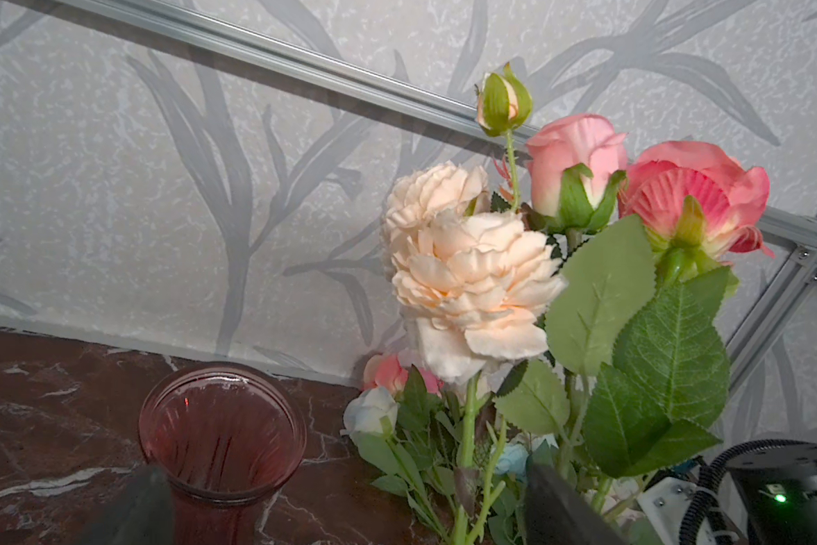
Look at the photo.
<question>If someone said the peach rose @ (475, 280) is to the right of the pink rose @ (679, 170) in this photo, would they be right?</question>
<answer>no</answer>
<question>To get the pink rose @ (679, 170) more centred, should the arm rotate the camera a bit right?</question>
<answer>yes</answer>
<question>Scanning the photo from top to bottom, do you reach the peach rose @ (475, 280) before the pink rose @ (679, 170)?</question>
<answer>no</answer>
